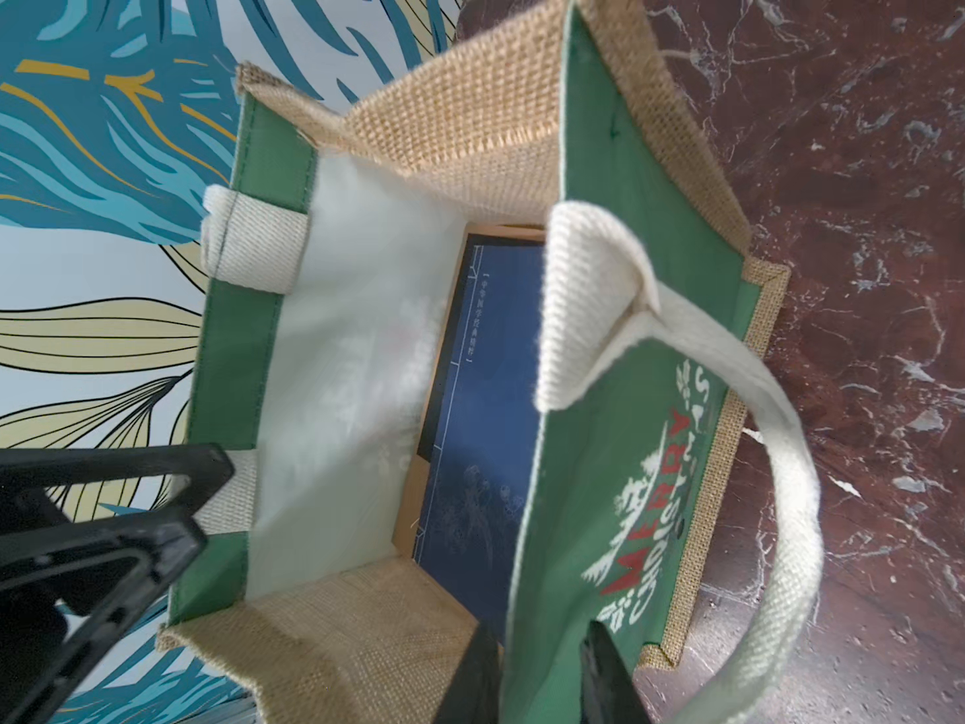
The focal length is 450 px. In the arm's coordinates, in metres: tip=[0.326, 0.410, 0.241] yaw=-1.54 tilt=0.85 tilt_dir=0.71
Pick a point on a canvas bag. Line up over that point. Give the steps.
Canvas bag: pixel (540, 127)
Where the gripper would land: (751, 528)
Error right in the picture ≈ -0.006 m
Error up in the picture ≈ 0.123 m
Picture right, in the arm's axes = (cos(yaw), sin(yaw)) = (cos(-1.54), sin(-1.54)) = (0.031, -1.000)
Picture up, in the arm's axes = (-sin(yaw), cos(yaw)) = (1.000, 0.031)
Move = error right * picture right + error up * picture up = -0.006 * (0.031, -1.000) + 0.123 * (1.000, 0.031) = (0.123, 0.010) m
Goal = tip + move = (0.326, 0.410) + (0.123, 0.010) = (0.449, 0.420) m
Distance to move = sqrt(0.123^2 + 0.010^2) = 0.123 m
Lined up before the move (within 0.02 m)? 0.123 >= 0.02, so no
